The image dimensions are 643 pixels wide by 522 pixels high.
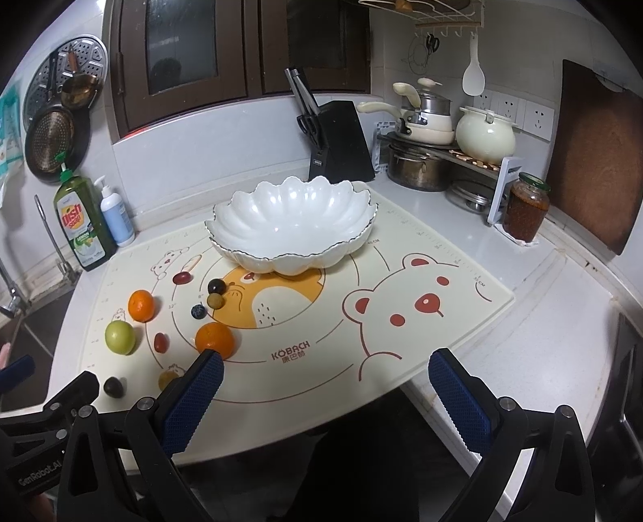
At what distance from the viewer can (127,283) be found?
378mm

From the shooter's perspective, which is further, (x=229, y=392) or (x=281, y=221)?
(x=281, y=221)

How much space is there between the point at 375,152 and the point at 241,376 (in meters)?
0.69

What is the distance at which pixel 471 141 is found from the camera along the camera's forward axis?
46.7 cm

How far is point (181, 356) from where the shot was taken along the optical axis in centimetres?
26.3

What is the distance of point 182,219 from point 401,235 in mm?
521

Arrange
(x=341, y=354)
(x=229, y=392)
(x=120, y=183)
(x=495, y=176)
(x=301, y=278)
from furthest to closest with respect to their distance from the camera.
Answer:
1. (x=120, y=183)
2. (x=495, y=176)
3. (x=301, y=278)
4. (x=341, y=354)
5. (x=229, y=392)

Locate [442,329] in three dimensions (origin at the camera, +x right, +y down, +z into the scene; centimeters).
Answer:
(15.3, 8.5, 28.2)

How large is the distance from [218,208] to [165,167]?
259 mm

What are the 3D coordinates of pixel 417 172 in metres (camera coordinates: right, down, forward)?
(0.258, -0.242, 0.615)

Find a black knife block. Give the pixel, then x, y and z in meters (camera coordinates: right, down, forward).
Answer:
[342,148], at (0.052, -0.283, 0.586)

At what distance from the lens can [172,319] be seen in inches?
12.20

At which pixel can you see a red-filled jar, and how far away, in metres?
(527,213), 0.396 metres

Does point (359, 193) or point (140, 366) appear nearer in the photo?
point (140, 366)

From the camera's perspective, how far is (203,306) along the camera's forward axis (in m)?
0.33

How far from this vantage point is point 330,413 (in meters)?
0.21

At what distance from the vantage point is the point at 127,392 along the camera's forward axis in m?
0.21

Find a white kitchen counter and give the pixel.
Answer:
(545, 323)

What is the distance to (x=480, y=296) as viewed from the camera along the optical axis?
32.2cm

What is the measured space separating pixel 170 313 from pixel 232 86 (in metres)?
0.59
